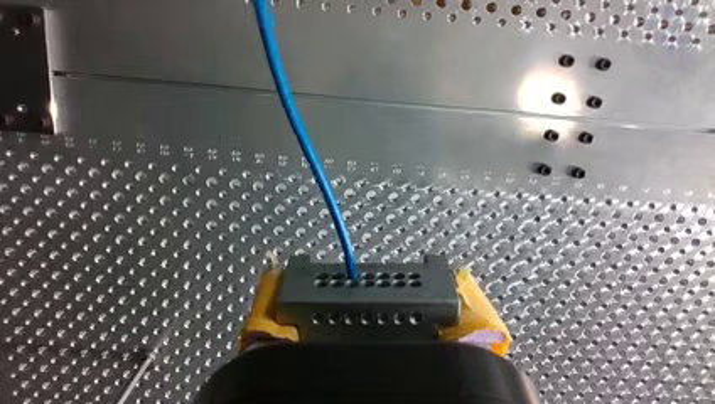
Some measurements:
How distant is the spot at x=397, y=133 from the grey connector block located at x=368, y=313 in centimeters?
roughly 33.6 cm
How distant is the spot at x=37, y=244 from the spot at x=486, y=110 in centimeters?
roughly 41.3 cm
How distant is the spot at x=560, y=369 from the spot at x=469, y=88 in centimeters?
roughly 29.3 cm
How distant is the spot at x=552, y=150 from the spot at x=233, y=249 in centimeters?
roughly 29.5 cm
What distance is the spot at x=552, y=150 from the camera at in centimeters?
roughly 43.8 cm
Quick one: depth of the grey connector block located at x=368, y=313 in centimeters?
roughly 11.0 cm
